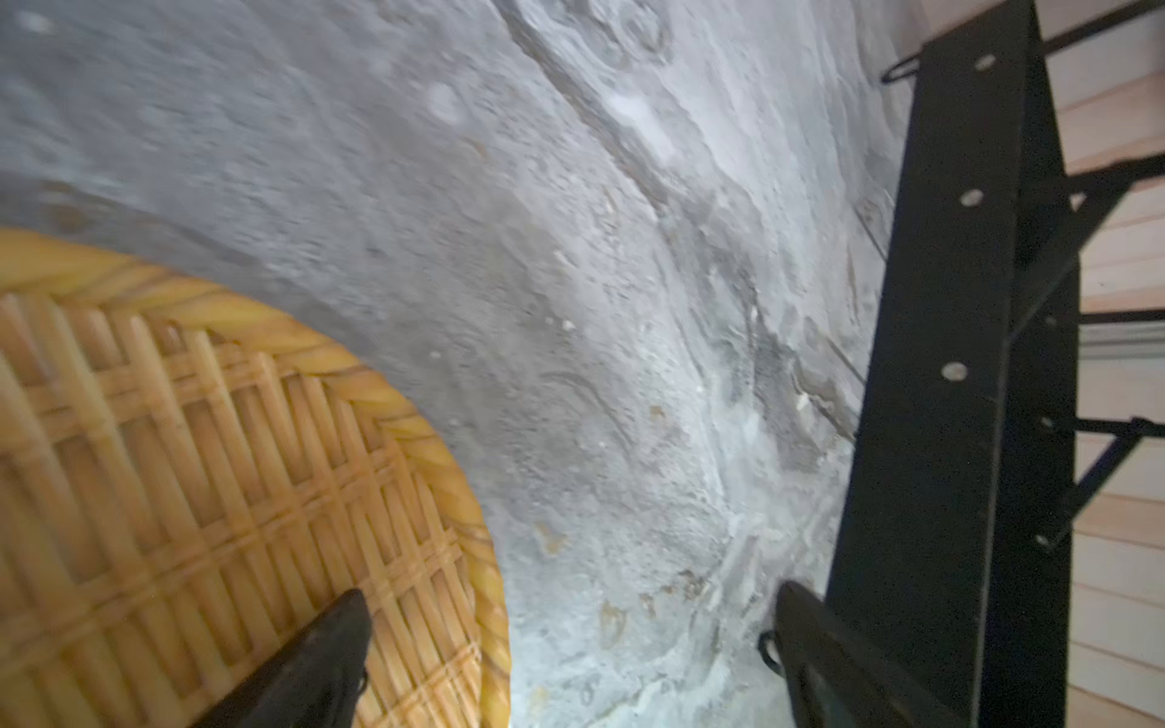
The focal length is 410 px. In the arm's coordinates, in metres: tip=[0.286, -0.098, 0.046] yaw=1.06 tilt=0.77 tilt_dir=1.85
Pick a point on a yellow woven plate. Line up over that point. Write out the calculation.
Yellow woven plate: pixel (189, 472)
Spot straight below the gripper: (499, 561)
Gap right in the image ≈ -0.070 m
Gap up in the image ≈ 0.033 m
Image right, in the arm's axes = (cos(yaw), sin(yaw)) = (cos(1.06), sin(1.06)) = (0.489, 0.872)
Image up, in the arm's axes = (-sin(yaw), cos(yaw)) = (-0.872, 0.489)
Move = gap right × image right + gap up × image up = -0.070 × (0.489, 0.872) + 0.033 × (-0.872, 0.489) = (-0.063, -0.045) m
New position = tip + move = (0.286, -0.098) + (-0.063, -0.045) = (0.223, -0.143) m
Length of the move = √((-0.063)² + (-0.045)²) = 0.077 m
Lined up before the move (within 0.02 m)? 0.077 ≥ 0.02, so no
